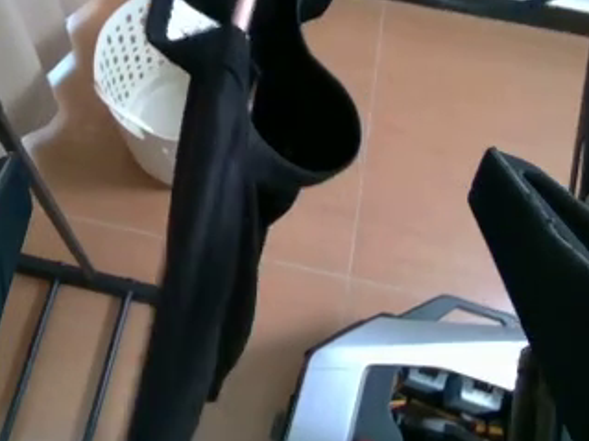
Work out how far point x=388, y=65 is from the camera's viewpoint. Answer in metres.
Approx. 1.59 m.
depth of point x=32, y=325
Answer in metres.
Approx. 1.24 m.
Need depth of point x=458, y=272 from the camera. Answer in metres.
Approx. 1.40 m.
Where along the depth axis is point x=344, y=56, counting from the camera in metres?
Approx. 1.59 m.
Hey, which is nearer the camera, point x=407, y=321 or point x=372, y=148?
Point x=407, y=321.
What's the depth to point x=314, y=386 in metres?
Approx. 1.03 m.
